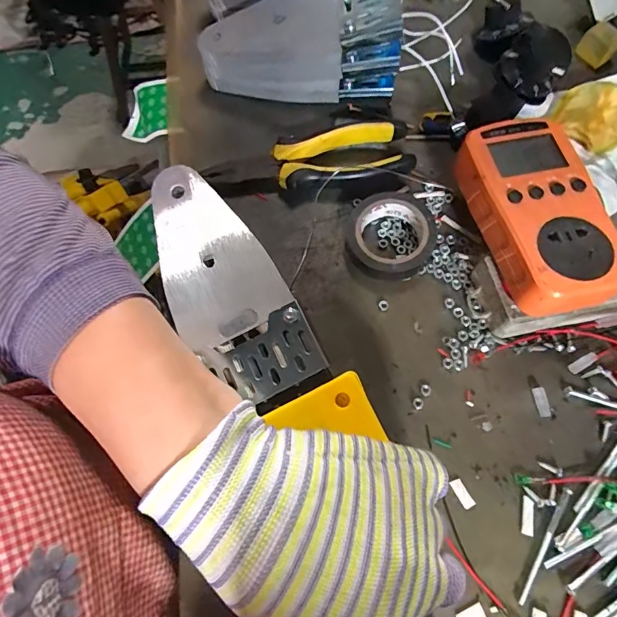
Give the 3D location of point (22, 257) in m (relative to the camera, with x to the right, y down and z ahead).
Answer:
(-0.134, -0.024, 0.198)

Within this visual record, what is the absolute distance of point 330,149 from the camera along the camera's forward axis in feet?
1.11

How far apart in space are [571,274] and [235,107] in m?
0.29

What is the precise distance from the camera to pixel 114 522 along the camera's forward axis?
21.8 centimetres

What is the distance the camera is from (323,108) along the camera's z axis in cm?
35.5

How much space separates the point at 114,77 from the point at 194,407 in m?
1.60

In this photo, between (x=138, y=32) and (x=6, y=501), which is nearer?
(x=6, y=501)

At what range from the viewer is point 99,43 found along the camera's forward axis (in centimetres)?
148.9

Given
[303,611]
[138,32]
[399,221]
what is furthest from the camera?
[138,32]

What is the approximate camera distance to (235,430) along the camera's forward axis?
0.19 meters

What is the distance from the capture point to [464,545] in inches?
9.96

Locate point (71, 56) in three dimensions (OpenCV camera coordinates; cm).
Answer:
(-81.9, -87.1, 146.4)

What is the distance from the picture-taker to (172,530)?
174 mm

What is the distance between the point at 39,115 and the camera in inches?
52.36

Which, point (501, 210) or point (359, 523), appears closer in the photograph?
point (359, 523)

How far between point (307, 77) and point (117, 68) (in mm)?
1382

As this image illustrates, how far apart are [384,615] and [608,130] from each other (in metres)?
0.35

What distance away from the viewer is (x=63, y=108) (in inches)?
52.84

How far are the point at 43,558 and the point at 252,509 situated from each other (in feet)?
0.28

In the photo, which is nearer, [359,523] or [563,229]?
[359,523]

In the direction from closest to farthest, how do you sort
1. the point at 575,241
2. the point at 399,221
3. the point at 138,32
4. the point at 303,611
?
the point at 303,611
the point at 575,241
the point at 399,221
the point at 138,32

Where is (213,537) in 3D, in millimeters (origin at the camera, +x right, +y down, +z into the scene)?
(-38, 92, 170)

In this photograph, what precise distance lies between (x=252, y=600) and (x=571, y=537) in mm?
198
